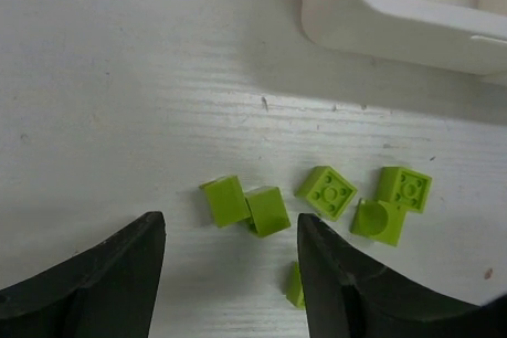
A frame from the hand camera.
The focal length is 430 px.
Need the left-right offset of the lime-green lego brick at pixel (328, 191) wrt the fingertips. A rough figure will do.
right: 4 cm
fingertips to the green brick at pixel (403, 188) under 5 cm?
no
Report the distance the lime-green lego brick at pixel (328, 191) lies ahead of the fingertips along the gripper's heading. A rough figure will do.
~2 cm
